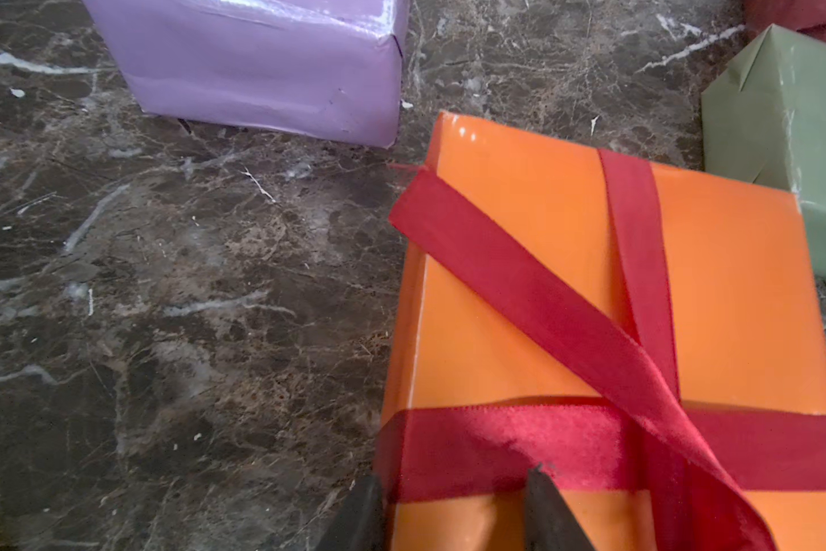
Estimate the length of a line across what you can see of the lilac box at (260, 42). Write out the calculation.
Physical size ~ 13.1 cm
Opposite edges: (106, 42), (399, 42)
Size in pixels = 399 - 106 = 293 px
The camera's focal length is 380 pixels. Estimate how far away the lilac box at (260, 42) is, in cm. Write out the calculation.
Distance from the camera = focal length * physical size / size in pixels = 380 * 13.1 / 293 = 17.0 cm
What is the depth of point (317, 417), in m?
0.189
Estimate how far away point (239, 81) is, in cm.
18.8
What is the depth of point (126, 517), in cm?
16.3
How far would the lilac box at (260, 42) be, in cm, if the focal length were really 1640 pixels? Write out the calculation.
Distance from the camera = focal length * physical size / size in pixels = 1640 * 13.1 / 293 = 73.3 cm
